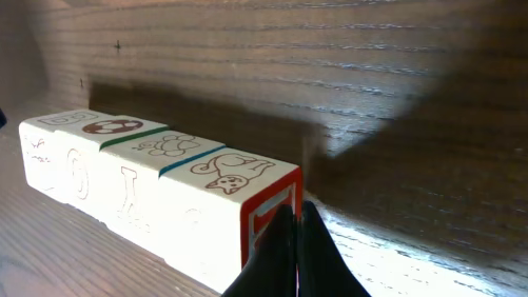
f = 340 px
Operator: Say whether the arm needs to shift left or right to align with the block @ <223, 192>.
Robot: Pretty sure it's left.
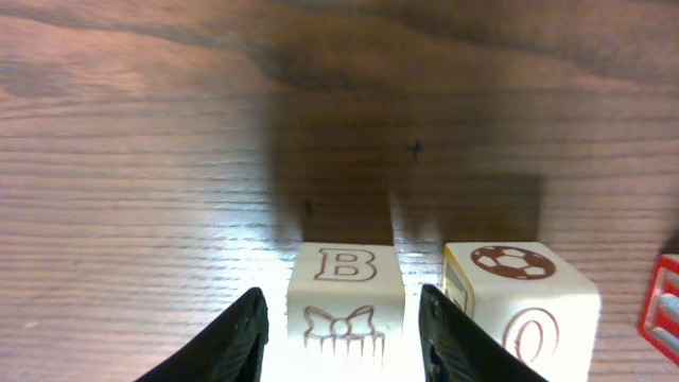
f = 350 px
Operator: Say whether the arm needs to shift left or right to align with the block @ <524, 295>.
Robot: Pretty sure it's right.
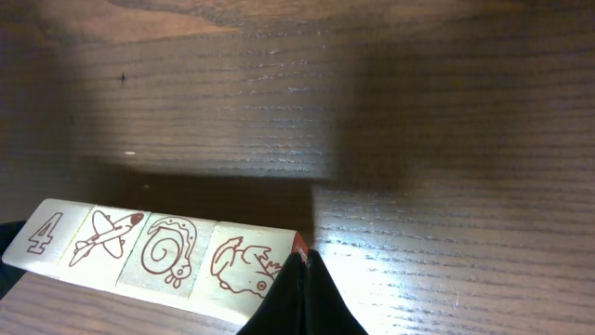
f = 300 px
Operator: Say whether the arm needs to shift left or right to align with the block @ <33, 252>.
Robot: Pretty sure it's left.
